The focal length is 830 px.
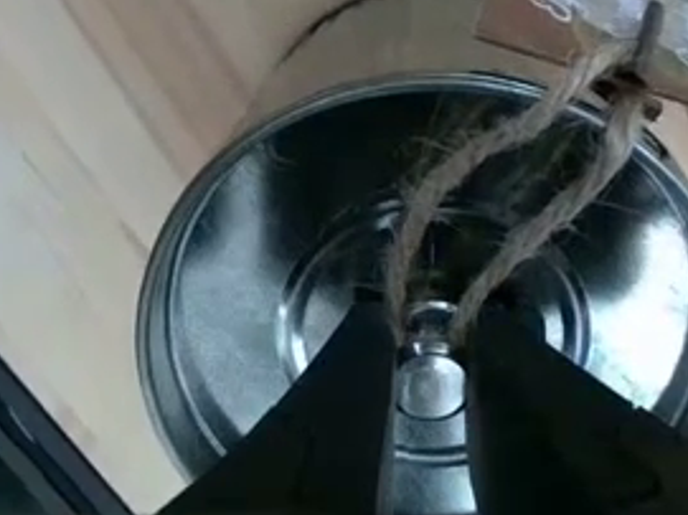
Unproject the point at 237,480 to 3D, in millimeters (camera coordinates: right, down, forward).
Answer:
(-8, 17, 65)

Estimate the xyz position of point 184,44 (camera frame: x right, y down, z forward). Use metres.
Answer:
(-0.034, -0.046, 0.176)

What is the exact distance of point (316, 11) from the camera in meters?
0.171

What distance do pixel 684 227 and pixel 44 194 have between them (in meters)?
0.144

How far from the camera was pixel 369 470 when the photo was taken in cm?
6.7

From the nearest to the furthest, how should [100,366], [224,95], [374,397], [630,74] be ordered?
[374,397]
[630,74]
[224,95]
[100,366]

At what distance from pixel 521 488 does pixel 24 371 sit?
0.559 ft

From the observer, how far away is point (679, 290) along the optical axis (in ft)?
0.383

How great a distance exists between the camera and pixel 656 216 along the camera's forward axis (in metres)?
0.113

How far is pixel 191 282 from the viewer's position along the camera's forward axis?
0.391 ft

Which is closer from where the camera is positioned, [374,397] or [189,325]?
[374,397]

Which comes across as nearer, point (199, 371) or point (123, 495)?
point (199, 371)

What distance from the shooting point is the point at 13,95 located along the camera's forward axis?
18.6 cm

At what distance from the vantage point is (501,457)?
88 mm

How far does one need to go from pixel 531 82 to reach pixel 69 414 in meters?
0.166

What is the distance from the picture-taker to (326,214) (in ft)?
0.374
